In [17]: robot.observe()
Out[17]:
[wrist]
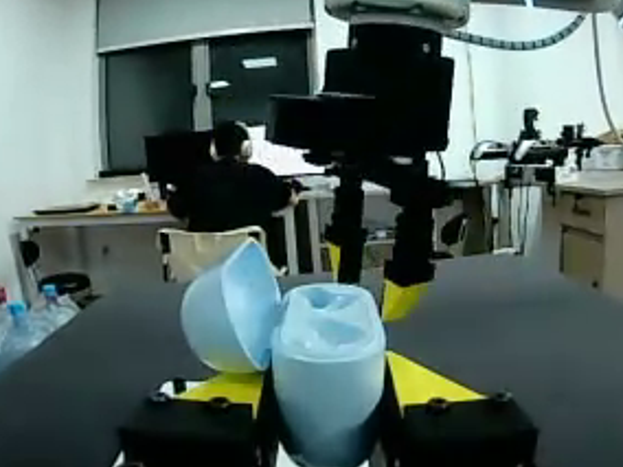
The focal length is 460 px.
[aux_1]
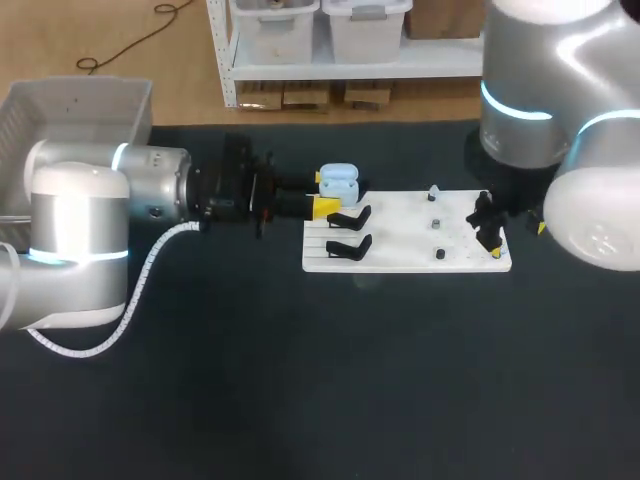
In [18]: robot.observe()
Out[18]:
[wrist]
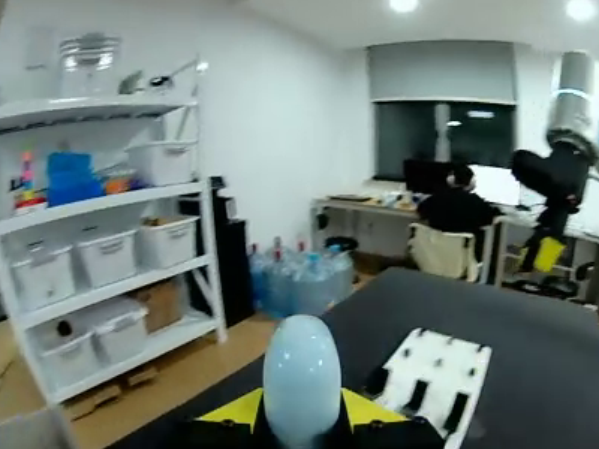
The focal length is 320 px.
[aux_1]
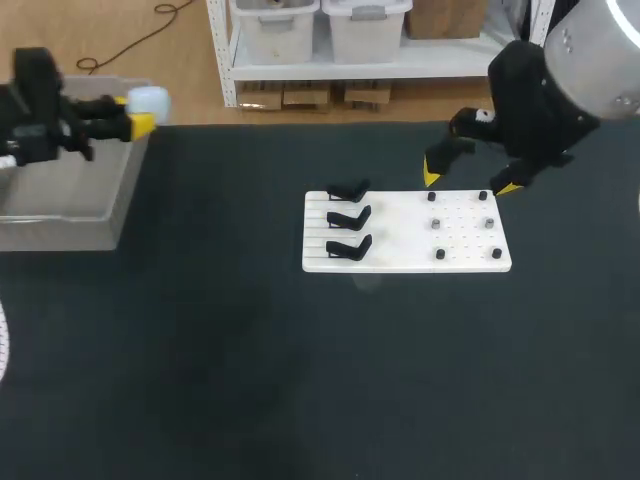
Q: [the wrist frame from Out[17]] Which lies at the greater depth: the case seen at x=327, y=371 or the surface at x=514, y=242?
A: the surface at x=514, y=242
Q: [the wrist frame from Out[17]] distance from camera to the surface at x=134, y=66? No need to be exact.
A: 2.9 m
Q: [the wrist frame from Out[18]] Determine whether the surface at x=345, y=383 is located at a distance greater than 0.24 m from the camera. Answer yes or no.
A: yes
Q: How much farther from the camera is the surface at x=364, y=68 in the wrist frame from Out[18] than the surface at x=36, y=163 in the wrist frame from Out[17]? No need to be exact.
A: 0.6 m
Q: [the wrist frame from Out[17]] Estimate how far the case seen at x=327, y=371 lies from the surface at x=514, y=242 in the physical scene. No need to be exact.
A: 2.6 m
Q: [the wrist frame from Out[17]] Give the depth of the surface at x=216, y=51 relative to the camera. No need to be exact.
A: 2.9 m
